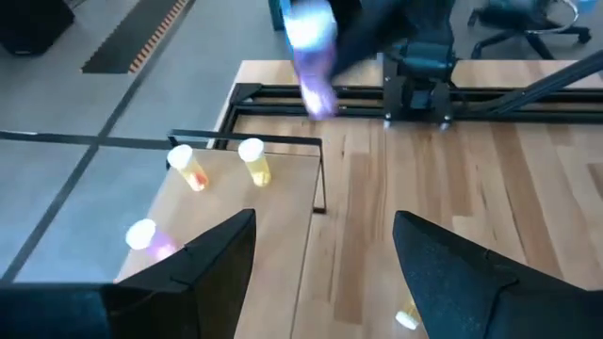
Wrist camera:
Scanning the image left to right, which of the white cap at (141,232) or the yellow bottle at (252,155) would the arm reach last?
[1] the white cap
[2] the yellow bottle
2
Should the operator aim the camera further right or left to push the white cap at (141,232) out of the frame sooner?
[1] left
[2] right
2
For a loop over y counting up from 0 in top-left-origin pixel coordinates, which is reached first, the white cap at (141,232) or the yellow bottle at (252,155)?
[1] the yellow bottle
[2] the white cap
1
